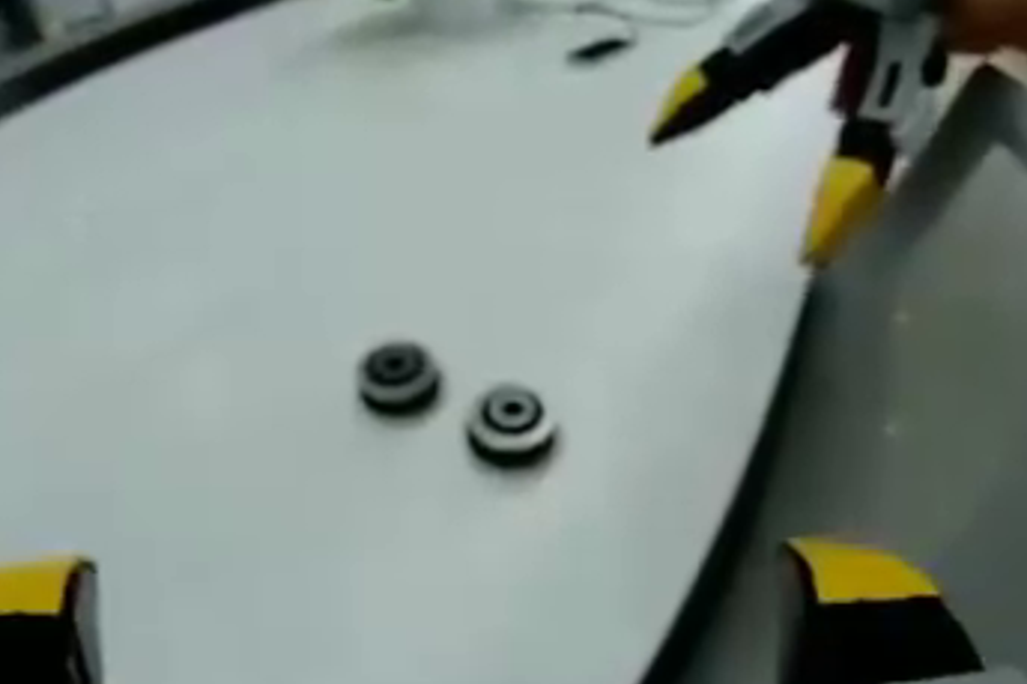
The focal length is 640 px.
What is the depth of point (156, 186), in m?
0.593
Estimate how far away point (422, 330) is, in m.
0.373
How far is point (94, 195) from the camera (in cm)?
59.6
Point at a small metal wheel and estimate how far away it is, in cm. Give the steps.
Location: (395, 377)
Opposite edges: (359, 380), (440, 380)
Size in the image = 440 - 359 = 81 px
Actual size: about 4.1 cm
Distance = focal length * actual size / size in the image = 640 * 4.1 / 81 = 32.4 cm
